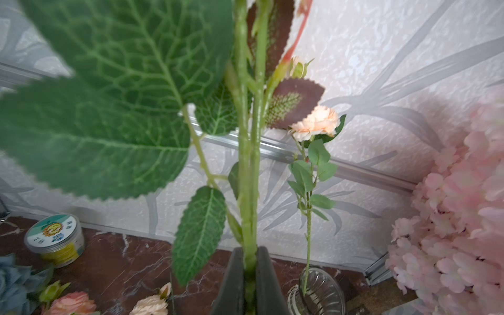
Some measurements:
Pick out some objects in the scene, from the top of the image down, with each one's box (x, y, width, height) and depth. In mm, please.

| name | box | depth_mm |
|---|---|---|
| peach artificial rose | [289, 105, 51, 37] | 258 |
| pink artificial flower | [435, 147, 25, 26] | 369 |
| pink artificial flower | [430, 213, 25, 25] | 326 |
| pink artificial flower | [392, 216, 29, 25] | 403 |
| pink artificial flower | [425, 240, 32, 18] | 314 |
| pink artificial flower | [436, 258, 33, 35] | 268 |
| clear glass vase | [287, 267, 59, 48] | 378 |
| pink artificial flower | [393, 267, 21, 22] | 358 |

